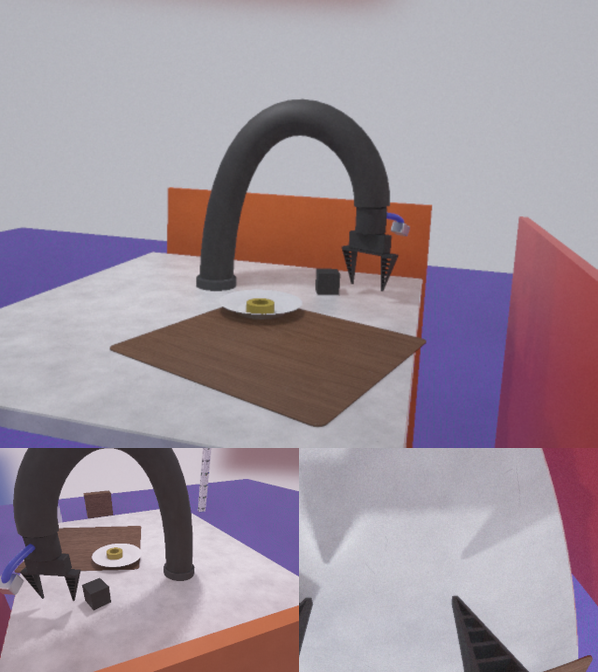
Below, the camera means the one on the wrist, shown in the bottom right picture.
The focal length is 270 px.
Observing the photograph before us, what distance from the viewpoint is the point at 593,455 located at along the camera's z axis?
0.422m

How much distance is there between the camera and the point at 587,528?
60.6 cm

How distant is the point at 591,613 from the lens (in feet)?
5.573

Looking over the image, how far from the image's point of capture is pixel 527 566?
6.94 inches

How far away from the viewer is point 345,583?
15.9 cm

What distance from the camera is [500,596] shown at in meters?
0.187

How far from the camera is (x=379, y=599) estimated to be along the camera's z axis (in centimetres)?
17.0

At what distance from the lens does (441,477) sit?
0.132 m
